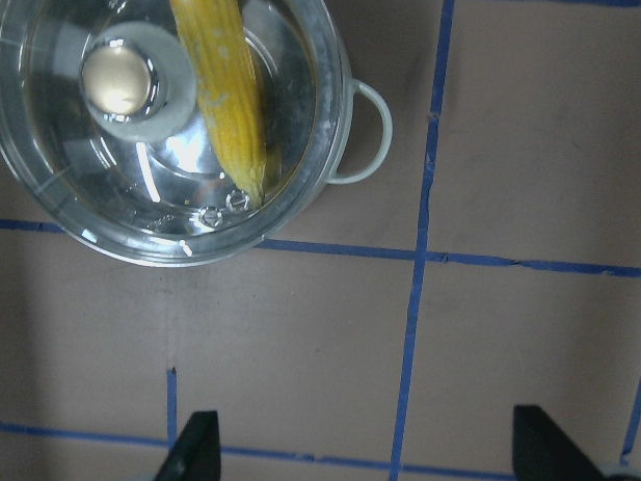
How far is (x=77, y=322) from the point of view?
0.510 metres

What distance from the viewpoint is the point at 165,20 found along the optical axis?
0.391 meters

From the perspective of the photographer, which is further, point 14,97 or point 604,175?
point 604,175

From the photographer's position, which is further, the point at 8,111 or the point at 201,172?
the point at 201,172

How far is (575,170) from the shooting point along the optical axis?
434 mm

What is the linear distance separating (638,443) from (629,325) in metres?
0.133

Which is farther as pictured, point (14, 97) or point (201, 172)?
point (201, 172)

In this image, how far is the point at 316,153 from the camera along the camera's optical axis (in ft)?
1.068

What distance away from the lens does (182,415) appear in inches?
20.62

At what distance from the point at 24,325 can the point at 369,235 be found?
379mm

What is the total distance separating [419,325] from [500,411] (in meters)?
0.127

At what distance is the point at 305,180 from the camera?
1.081 ft

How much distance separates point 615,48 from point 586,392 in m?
0.329

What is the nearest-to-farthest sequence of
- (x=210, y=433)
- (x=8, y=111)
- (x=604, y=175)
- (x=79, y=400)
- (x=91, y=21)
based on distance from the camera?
(x=210, y=433) → (x=8, y=111) → (x=91, y=21) → (x=604, y=175) → (x=79, y=400)

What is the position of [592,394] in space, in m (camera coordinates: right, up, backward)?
(0.276, -0.156, -0.480)

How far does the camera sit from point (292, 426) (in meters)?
0.516

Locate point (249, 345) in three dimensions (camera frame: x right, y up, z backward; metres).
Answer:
(-0.073, -0.109, -0.499)

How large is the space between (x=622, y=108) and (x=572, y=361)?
0.803 ft

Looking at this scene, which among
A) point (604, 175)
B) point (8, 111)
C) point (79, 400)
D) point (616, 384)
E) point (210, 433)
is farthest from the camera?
point (79, 400)

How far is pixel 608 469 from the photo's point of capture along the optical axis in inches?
19.56

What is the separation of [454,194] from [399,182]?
0.053 m

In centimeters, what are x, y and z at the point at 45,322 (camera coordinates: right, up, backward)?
(-29.1, -8.7, -51.4)

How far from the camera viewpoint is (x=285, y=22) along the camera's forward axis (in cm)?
37.1
